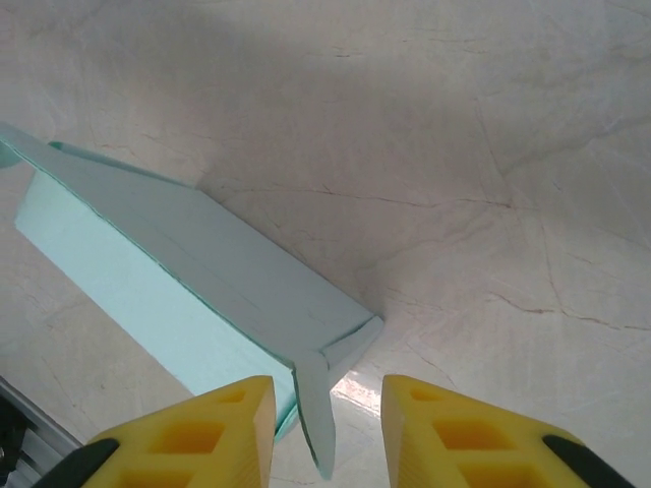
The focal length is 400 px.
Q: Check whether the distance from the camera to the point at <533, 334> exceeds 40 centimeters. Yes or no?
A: no
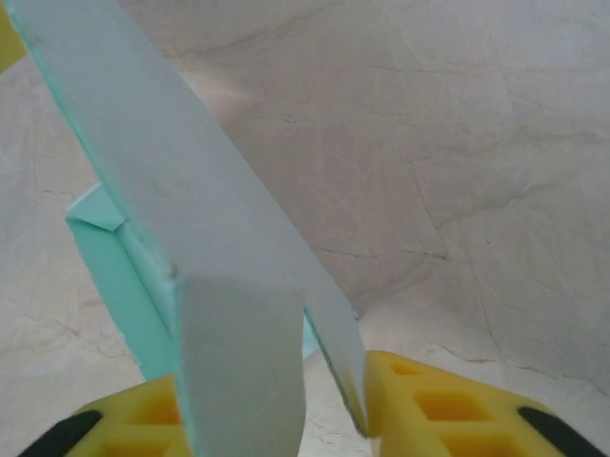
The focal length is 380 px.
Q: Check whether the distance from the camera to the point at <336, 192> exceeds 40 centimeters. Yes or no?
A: no
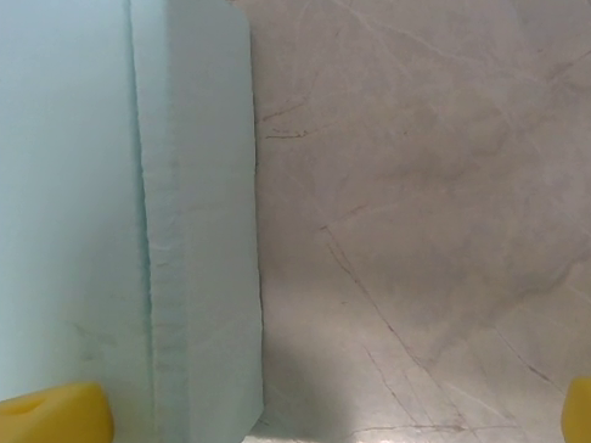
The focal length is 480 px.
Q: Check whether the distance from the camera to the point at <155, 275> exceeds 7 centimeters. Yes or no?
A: yes
